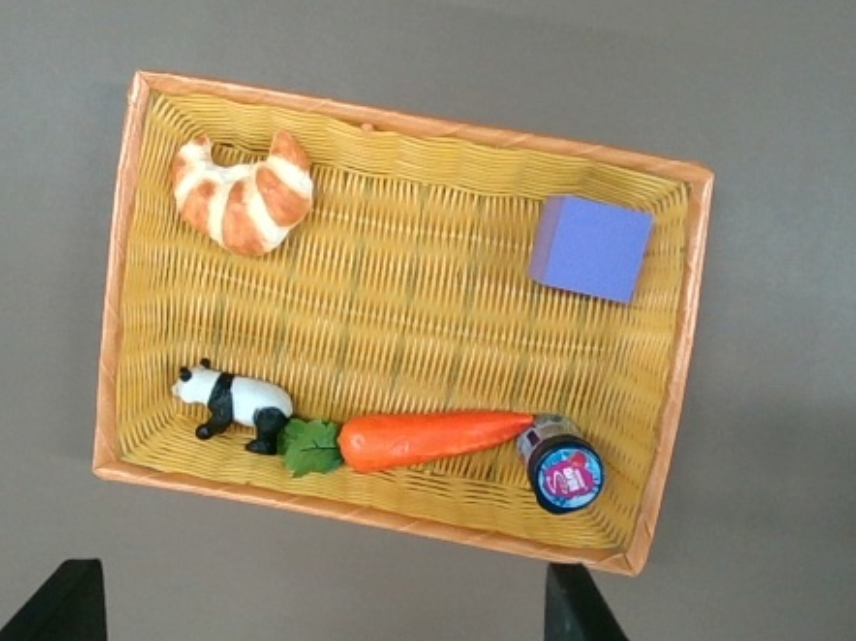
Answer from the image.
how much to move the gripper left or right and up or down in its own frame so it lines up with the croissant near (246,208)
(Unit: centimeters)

Left: 7.7 cm, then up: 11.1 cm

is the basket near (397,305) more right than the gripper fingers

Yes

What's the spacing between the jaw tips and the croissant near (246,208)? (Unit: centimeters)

39.0 cm

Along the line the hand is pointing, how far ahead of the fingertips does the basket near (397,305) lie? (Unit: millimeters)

409 mm

